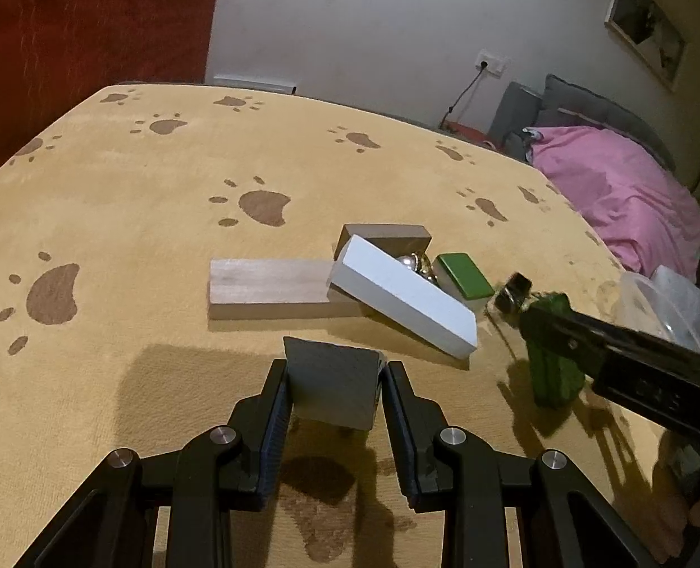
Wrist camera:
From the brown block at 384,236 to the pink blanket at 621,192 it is 1360 mm.
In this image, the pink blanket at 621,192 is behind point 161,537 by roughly 929 mm.
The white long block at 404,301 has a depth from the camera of 174 mm.
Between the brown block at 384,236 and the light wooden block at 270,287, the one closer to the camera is the light wooden block.
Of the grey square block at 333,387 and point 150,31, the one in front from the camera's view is the grey square block at 333,387.
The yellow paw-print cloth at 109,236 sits 178 mm from the camera.
